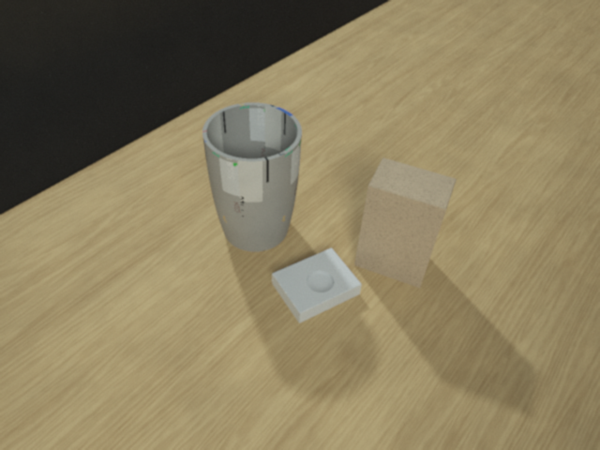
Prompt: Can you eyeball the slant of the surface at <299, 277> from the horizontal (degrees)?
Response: 0

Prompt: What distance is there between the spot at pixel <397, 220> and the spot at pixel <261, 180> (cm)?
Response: 12.2

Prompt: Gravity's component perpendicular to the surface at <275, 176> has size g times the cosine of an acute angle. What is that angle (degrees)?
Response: 89

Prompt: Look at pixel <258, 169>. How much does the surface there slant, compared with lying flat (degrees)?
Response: 90

